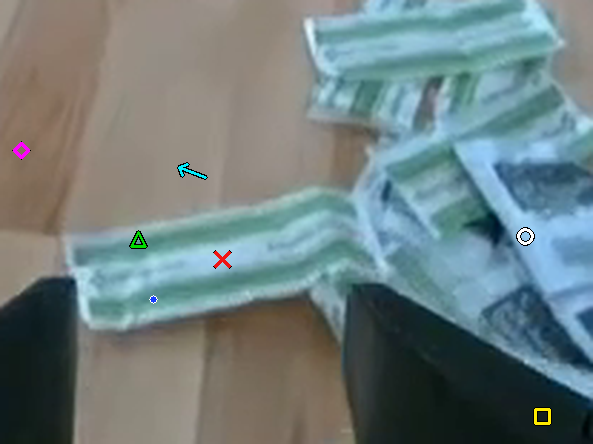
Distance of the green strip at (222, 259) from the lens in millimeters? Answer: 264mm.
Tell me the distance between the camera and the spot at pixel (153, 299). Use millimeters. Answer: 252mm.
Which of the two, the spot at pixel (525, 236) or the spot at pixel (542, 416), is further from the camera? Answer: The spot at pixel (525, 236).
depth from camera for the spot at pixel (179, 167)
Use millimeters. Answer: 284mm.
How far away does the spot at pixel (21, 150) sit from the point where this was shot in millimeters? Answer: 275mm.
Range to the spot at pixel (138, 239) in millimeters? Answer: 264mm.
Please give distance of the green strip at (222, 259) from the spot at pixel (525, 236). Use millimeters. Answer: 88mm.
